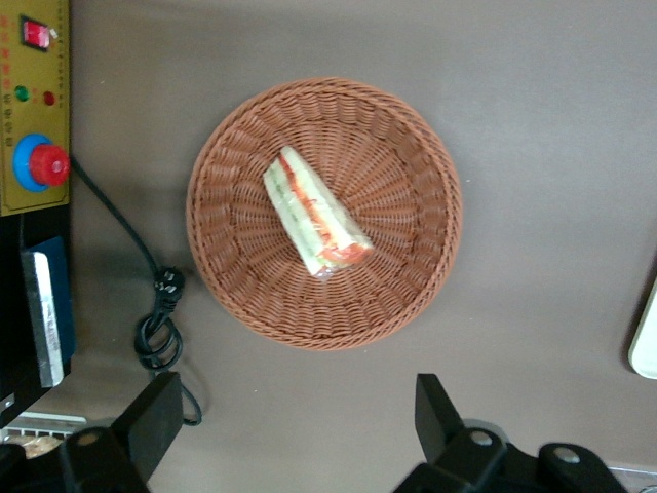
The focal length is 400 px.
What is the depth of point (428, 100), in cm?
44.6
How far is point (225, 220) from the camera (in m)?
0.465
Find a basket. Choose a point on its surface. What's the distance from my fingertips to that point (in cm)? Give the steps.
Where the fingertips would meet: at (301, 379), depth ≈ 16.3 cm
Basket: at (373, 149), depth ≈ 44.6 cm
Forward = object depth - fingertip depth = 44.6 - 16.3 = 28.3 cm
Right of the fingertips ≈ 5.9 cm
Down from the fingertips ≈ -16.7 cm
Total distance = √(forward² + right² + down²) = √(28.3² + 5.9² + (-16.7)²) = 33.4 cm
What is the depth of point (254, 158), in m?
0.454
